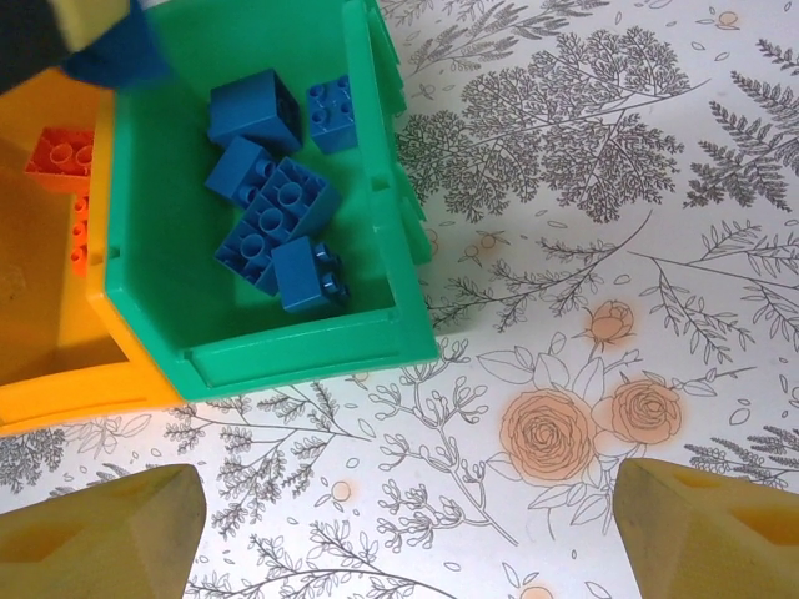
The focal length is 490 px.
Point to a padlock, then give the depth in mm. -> I can't find the padlock in this picture.
